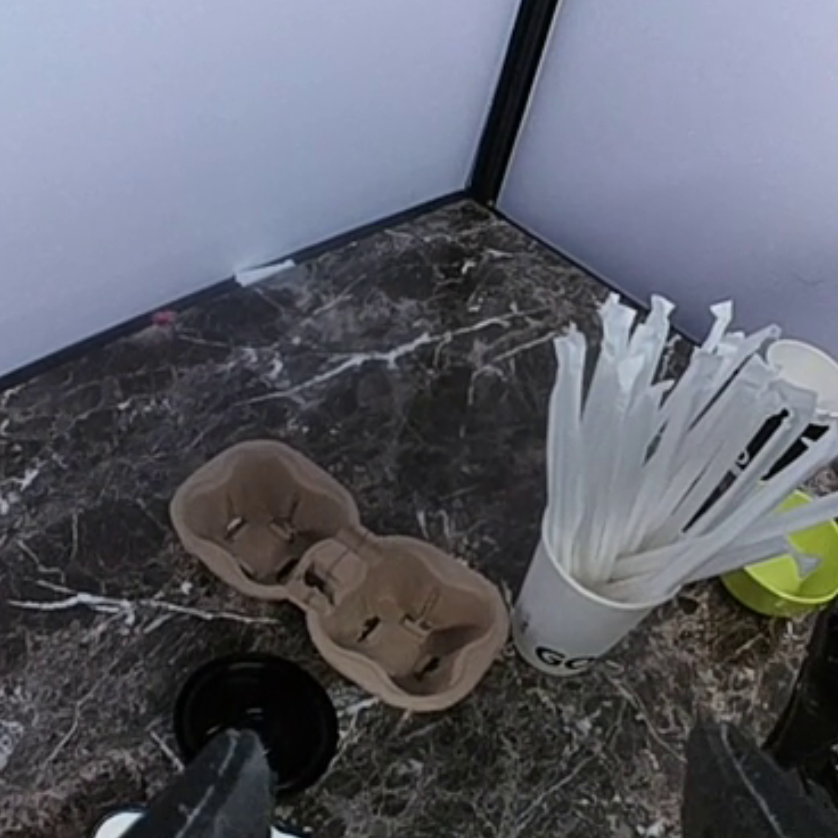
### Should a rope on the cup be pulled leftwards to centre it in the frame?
yes

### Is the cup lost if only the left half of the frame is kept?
yes

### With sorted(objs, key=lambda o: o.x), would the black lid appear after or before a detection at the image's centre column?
before

